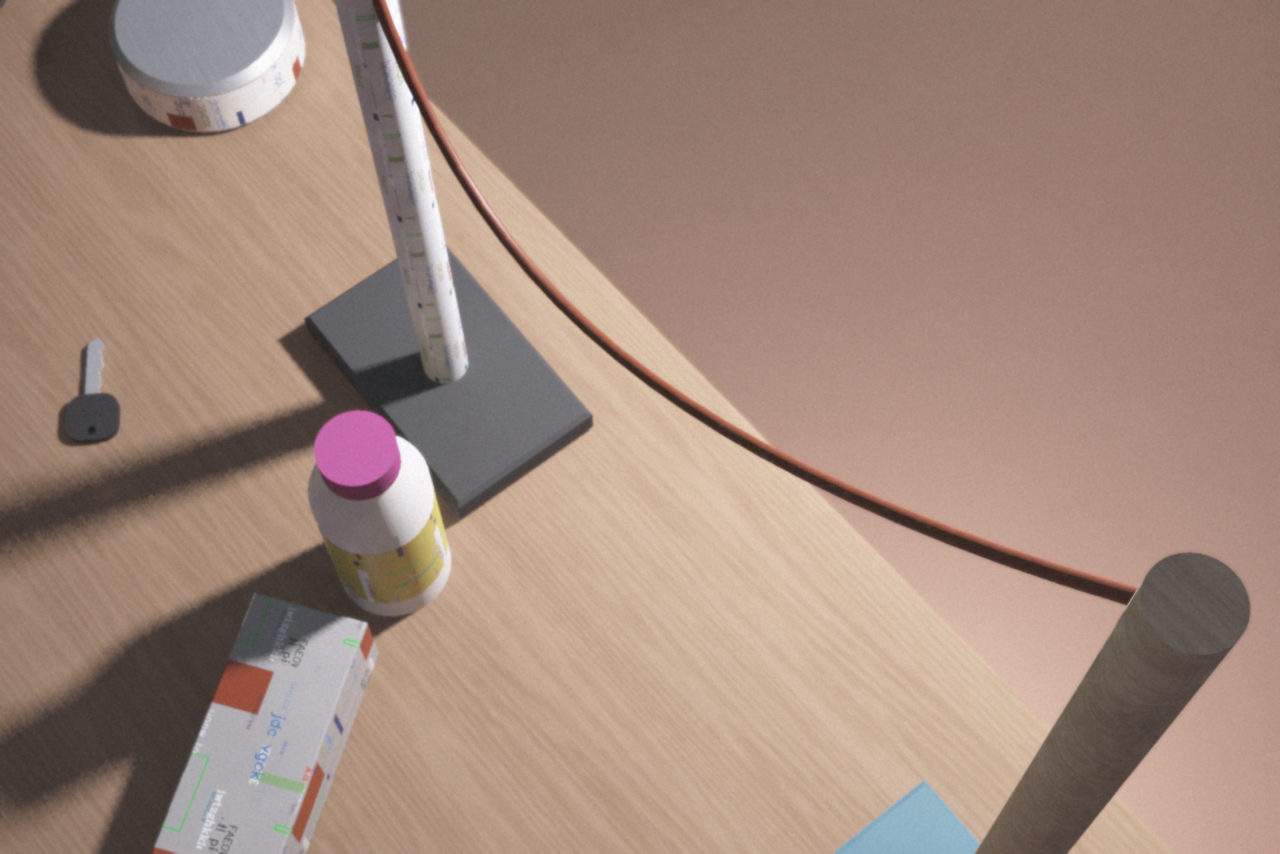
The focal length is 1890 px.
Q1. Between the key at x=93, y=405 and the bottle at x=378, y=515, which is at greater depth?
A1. the key

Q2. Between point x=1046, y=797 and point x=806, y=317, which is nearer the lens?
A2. point x=1046, y=797

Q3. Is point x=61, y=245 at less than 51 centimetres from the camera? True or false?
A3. false

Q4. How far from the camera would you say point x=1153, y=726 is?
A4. about 40.1 centimetres

